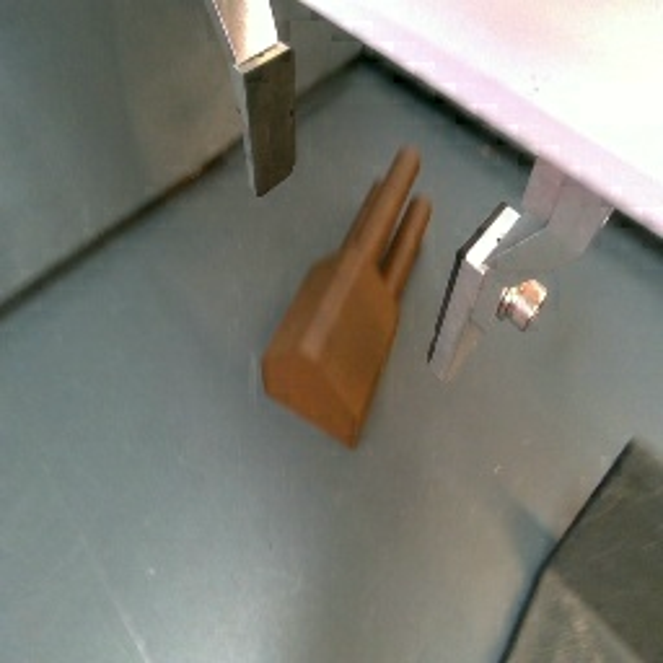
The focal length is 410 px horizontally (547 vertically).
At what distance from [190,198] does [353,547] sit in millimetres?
156

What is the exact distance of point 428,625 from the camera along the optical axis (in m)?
0.129

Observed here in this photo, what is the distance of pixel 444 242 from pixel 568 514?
0.351 feet

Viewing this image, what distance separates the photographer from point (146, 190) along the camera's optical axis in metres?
0.201

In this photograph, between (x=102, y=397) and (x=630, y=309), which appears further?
(x=630, y=309)

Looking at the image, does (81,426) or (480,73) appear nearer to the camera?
(480,73)

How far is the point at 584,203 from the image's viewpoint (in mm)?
82

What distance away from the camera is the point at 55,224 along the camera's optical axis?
180 mm

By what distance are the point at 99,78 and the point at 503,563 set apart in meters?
0.228

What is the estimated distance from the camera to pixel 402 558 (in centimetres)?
13.8

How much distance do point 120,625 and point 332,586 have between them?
68mm

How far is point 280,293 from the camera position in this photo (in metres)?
0.188

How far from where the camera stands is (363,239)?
6.29 inches

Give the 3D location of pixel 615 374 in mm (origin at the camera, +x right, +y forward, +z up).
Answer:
(126, 173, -13)

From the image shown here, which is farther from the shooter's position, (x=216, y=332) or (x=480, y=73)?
(x=216, y=332)

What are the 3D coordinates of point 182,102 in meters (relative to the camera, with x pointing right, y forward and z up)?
(-0.073, 0.208, 0.090)

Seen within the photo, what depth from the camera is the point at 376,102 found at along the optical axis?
0.854 ft

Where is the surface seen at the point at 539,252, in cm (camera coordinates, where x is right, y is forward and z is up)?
(5.0, 9.3, 1.4)

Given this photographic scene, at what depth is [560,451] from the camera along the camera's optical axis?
0.157 m

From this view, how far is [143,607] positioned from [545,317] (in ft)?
0.606

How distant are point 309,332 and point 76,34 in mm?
155

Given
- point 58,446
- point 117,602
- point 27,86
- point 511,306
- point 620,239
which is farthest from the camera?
point 620,239

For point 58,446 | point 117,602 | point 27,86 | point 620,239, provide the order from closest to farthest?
point 117,602, point 58,446, point 27,86, point 620,239
